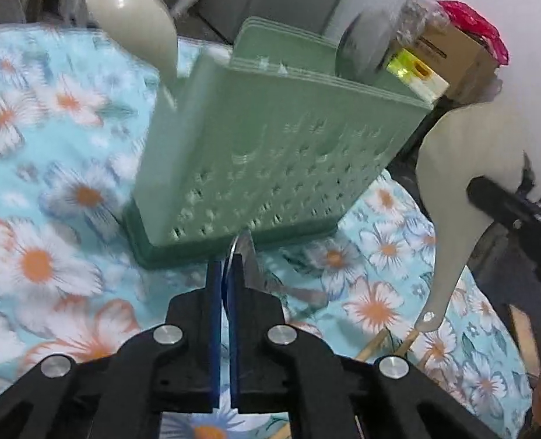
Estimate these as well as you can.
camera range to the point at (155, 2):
14 cm
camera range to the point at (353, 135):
21 cm
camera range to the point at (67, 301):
16 cm
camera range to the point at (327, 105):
17 cm
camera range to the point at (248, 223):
24 cm
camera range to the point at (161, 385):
7 cm
